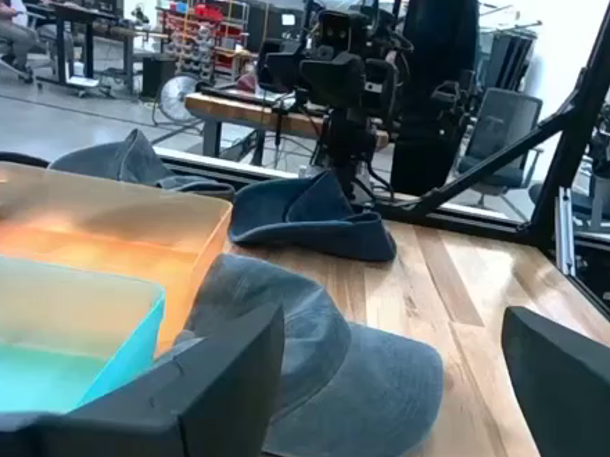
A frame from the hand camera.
1. How much more must the gripper move forward for its fingers to be level with the grey denim hat at (361, 384)?
approx. 0.163 m
2. Ignoring left-right and up-down, how far ahead of the fingers along the approach axis is the brim at (363, 421)?
approx. 0.146 m
3. From the jaws, how far left or right is the brim at (363, 421)?
left by 0.010 m
4. How far is the grey denim hat at (361, 384) displaced sideways from the gripper fingers?
left by 0.012 m
